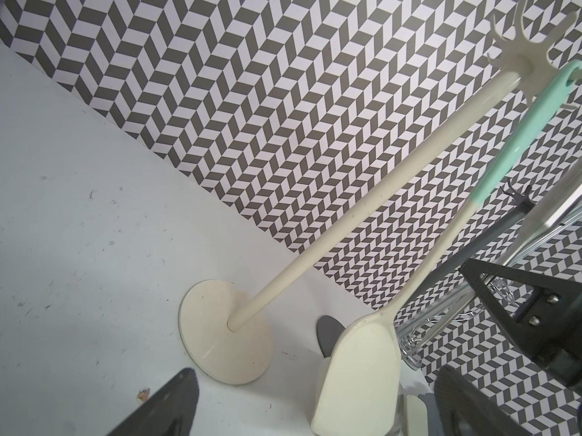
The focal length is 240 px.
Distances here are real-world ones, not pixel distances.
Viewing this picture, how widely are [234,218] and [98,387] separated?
1.191 feet

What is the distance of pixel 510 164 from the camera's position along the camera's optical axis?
0.185m

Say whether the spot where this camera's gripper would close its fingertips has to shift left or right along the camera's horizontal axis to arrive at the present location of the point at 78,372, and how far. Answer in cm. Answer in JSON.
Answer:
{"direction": "left", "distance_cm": 17.8}

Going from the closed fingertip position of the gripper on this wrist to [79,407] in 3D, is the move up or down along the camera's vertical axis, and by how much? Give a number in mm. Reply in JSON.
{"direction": "down", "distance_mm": 79}

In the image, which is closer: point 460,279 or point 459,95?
point 459,95

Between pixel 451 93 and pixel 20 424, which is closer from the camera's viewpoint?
pixel 20 424

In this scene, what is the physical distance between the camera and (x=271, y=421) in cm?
28.0

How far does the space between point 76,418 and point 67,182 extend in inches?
9.88

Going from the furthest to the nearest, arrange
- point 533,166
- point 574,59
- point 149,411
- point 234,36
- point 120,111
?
point 533,166 > point 574,59 > point 120,111 > point 234,36 > point 149,411

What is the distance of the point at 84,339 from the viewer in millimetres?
220

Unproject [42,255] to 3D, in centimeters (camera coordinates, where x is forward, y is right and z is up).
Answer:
(24.7, -23.6, -3.4)

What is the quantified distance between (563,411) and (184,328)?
0.892 m

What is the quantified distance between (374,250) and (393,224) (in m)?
0.086

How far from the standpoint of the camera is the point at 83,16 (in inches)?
15.49

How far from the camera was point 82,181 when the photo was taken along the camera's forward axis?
33.5cm

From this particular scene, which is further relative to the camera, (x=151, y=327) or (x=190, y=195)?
(x=190, y=195)

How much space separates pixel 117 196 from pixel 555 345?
490mm

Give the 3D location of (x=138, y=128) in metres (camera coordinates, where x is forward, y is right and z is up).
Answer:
(0.466, -0.270, 0.147)

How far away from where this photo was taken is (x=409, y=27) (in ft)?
1.411

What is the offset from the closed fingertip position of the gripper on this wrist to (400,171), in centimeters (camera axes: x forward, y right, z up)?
(11.3, 8.8, 9.3)

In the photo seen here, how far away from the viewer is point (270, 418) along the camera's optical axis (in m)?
0.282

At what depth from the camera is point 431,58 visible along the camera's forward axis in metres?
0.457

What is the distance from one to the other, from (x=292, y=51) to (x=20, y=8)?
0.380m

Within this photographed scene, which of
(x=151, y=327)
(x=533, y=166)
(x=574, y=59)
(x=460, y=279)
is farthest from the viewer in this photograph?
(x=460, y=279)

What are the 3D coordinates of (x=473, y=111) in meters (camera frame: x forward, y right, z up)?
(0.185, 0.141, 0.077)

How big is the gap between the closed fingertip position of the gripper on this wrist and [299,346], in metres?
0.353

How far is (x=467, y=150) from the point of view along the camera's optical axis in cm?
56.2
